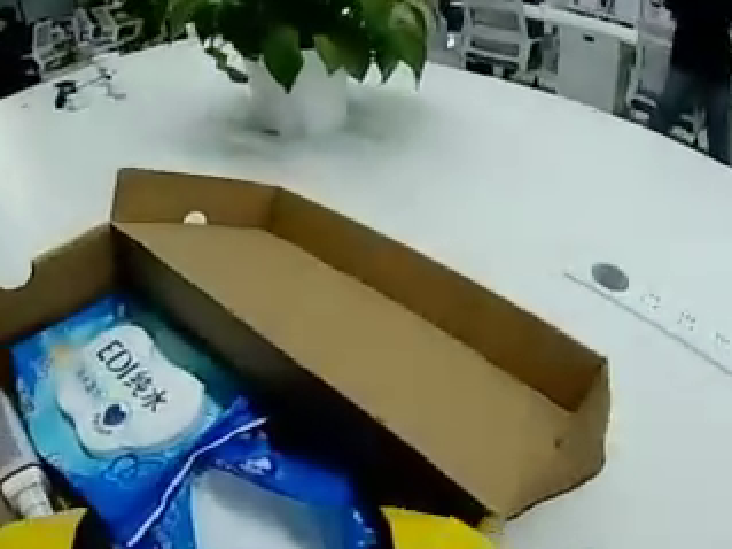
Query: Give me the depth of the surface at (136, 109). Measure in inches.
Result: 32.7in.
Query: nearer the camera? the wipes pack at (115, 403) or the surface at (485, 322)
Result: the wipes pack at (115, 403)
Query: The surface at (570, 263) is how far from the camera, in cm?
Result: About 42.6cm.
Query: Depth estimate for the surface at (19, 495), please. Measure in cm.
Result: It's 18.4cm away.
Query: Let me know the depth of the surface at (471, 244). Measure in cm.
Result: The camera is 44.1cm from the surface at (471, 244).
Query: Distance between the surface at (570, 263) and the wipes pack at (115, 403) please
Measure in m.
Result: About 0.391m apart.
